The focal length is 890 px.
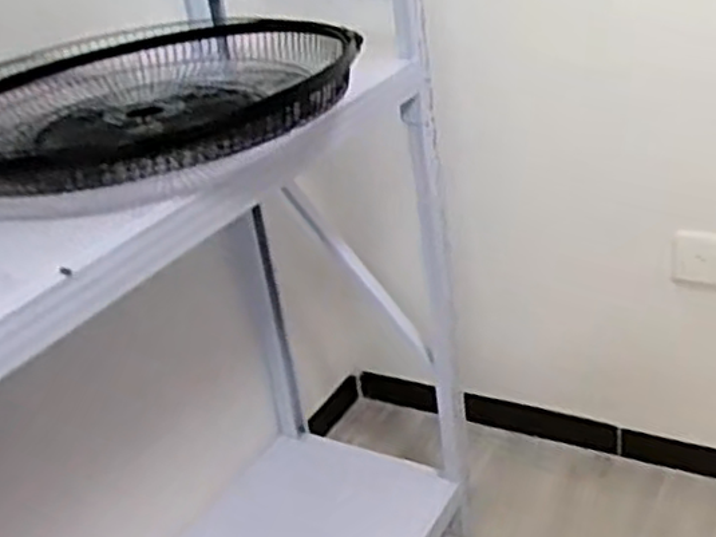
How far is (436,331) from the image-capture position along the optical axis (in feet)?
5.134

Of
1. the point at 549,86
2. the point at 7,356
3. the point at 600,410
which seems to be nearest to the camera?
the point at 7,356

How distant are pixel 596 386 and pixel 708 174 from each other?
43.6cm

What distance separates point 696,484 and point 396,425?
0.661 m

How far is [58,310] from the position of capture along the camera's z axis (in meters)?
0.796

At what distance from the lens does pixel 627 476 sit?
5.712 feet

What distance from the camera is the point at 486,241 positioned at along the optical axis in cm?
155.6

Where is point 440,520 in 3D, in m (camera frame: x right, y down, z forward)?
(0.149, 0.451, 1.580)

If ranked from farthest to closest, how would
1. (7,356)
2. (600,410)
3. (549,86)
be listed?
1. (600,410)
2. (549,86)
3. (7,356)

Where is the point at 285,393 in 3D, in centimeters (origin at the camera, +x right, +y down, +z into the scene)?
(-15.7, 27.1, 193.2)

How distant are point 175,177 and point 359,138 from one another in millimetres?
890

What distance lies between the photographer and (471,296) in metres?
1.582

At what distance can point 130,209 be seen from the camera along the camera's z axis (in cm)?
85.7

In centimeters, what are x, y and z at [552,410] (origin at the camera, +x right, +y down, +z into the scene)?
(36.9, 27.0, 167.0)

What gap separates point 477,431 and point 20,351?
1278 millimetres

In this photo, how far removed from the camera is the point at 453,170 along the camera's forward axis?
1522 millimetres

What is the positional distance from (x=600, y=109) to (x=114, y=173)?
96.0 cm

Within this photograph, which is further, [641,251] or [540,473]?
[540,473]

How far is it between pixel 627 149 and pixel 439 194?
0.373 m

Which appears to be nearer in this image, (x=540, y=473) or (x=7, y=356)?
(x=7, y=356)

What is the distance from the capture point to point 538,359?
1.644 metres

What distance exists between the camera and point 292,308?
1877mm

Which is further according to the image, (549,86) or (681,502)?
(681,502)
